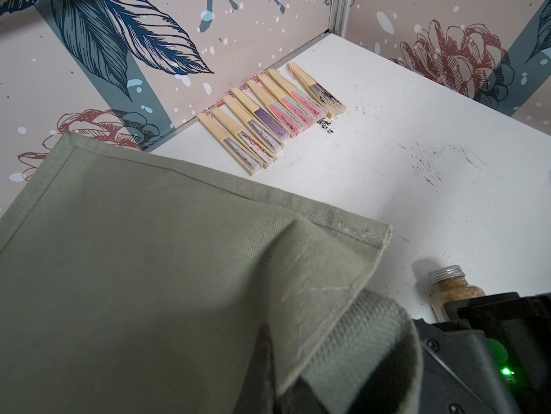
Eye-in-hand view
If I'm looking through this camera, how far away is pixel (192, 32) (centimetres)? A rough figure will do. 46 cm from the camera.
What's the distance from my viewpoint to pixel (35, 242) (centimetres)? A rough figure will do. I'd estimate 15 cm.
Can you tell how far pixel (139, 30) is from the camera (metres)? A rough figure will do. About 0.40 m from the camera.
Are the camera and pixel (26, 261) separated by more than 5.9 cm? yes
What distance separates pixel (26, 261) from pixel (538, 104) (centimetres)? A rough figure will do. Around 83 cm, point to point.
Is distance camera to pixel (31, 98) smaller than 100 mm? no
